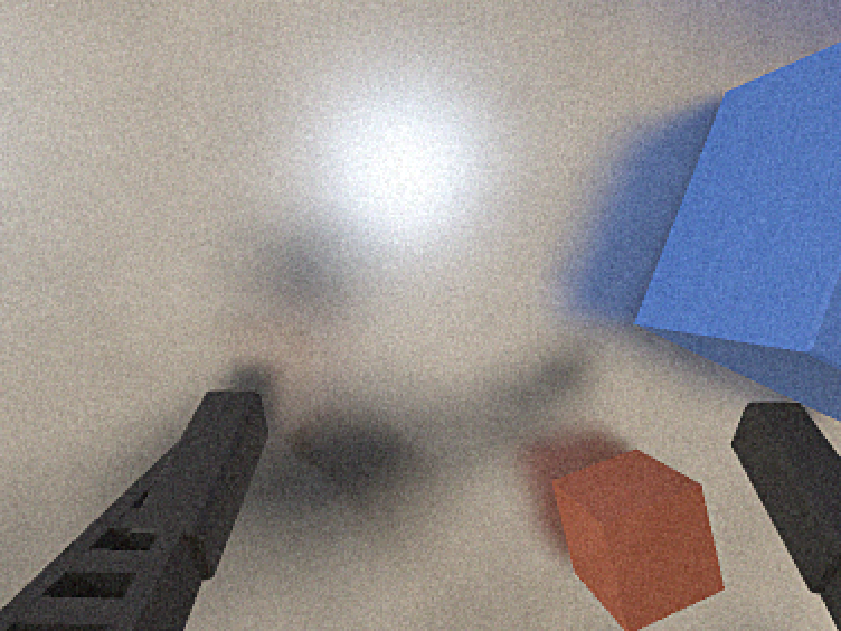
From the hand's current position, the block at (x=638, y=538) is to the right.
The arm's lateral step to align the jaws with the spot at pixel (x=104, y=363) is 8.4 cm to the left.
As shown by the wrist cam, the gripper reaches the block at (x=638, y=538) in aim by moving down.
